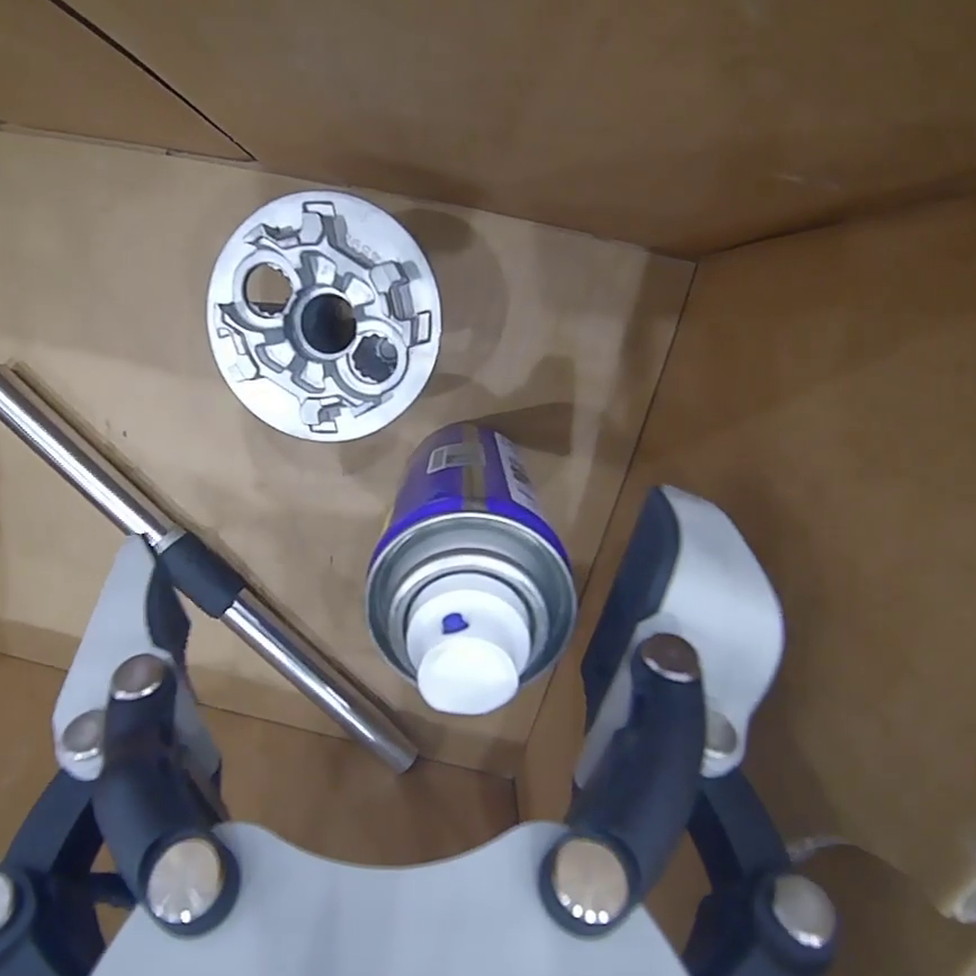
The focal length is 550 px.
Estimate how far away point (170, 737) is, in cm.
7.4
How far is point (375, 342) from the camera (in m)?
0.137
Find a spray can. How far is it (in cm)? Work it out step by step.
Location: (469, 573)
Edge pixels: (367, 617), (552, 528)
Apparent size = sqrt((552 - 367)^2 + (617 - 528)^2) = 205 px
True size: about 4.3 cm
Distance from the camera = focal length * true size / apparent size = 550 * 4.3 / 205 = 11.5 cm
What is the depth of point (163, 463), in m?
0.211
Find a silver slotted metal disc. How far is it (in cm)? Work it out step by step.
Location: (324, 310)
Edge pixels: (324, 191), (324, 440)
Apparent size = 440 - 191 = 249 px
True size: about 6.2 cm
Distance from the camera = focal length * true size / apparent size = 550 * 6.2 / 249 = 13.7 cm
